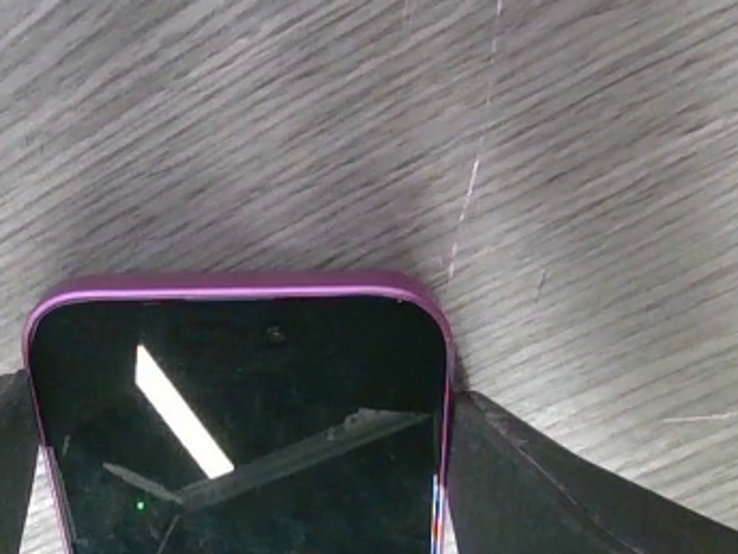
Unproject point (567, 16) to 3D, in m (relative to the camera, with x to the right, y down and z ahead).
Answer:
(0.028, -0.038, 0.128)

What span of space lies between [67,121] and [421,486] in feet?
0.285

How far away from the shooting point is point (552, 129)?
13.5 centimetres

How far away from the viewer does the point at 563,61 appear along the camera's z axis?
131 millimetres

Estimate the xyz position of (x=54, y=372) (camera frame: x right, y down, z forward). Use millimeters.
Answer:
(-53, 16, 137)

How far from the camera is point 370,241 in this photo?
0.140 m

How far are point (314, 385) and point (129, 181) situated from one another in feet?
0.149

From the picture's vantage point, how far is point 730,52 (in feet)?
0.432

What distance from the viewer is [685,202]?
0.141 metres

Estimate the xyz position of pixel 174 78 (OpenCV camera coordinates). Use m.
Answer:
(-0.030, -0.031, 0.128)

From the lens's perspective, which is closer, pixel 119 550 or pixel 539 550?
pixel 539 550

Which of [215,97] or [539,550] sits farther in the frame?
[215,97]

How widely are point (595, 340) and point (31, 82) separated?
0.337ft

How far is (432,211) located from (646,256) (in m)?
0.036

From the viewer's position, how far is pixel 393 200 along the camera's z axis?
0.138 metres

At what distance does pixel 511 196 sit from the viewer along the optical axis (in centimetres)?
13.9

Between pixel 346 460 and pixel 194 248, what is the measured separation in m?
0.046

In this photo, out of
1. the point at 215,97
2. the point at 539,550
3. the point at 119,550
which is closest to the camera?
the point at 539,550

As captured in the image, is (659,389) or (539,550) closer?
(539,550)

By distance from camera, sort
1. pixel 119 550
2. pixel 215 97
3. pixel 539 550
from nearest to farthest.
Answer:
1. pixel 539 550
2. pixel 215 97
3. pixel 119 550

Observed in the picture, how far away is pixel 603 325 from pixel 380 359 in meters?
0.039

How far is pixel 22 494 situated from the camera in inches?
5.12

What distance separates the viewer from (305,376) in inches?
5.52
